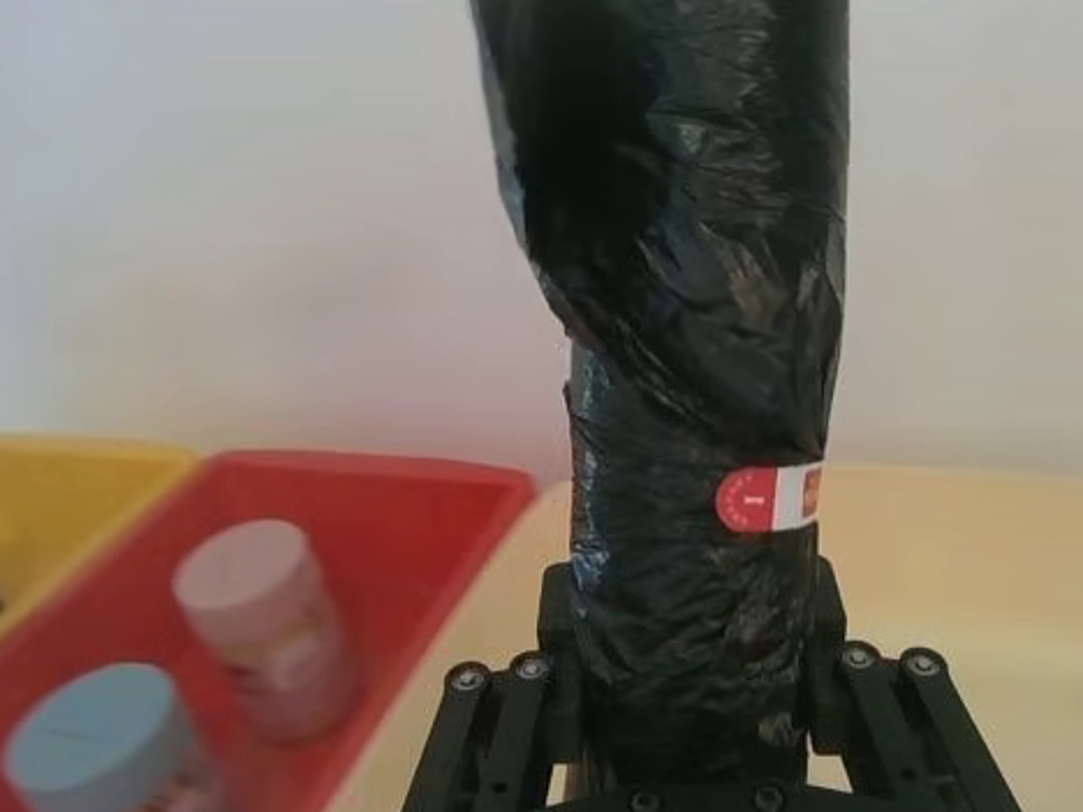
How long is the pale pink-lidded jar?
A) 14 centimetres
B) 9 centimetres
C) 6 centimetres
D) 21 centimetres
B)
